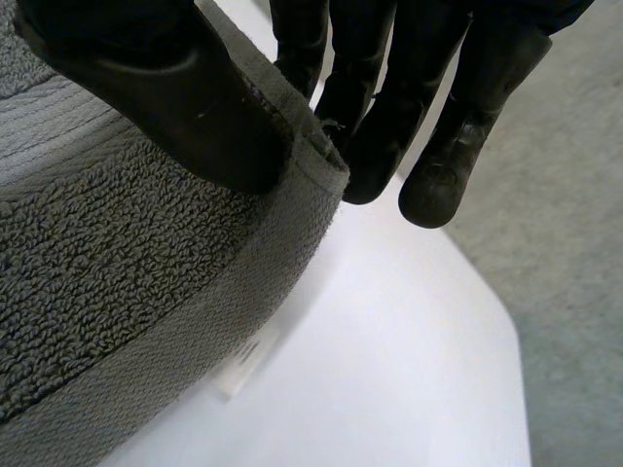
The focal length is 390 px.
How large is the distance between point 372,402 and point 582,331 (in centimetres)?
42.9

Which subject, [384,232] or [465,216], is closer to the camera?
[384,232]

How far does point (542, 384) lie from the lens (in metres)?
0.56

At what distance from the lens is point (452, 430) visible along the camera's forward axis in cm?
28.8

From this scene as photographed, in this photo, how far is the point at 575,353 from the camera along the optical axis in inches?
20.85

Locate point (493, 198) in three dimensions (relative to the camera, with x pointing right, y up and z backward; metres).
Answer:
(0.244, 0.041, -0.503)

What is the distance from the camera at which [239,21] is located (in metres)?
0.46

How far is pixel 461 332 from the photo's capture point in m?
0.40

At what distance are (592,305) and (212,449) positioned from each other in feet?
1.75

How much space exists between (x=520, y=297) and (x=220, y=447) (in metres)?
0.50

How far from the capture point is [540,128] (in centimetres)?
45.3

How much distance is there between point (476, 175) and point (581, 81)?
0.15 metres

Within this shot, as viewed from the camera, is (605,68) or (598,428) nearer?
(605,68)

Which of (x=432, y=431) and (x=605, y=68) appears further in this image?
(x=605, y=68)

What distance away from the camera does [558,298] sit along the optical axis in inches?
20.21

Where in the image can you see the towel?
(118,252)

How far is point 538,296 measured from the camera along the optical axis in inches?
20.59

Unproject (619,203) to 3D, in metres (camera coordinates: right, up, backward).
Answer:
(0.367, 0.031, -0.447)
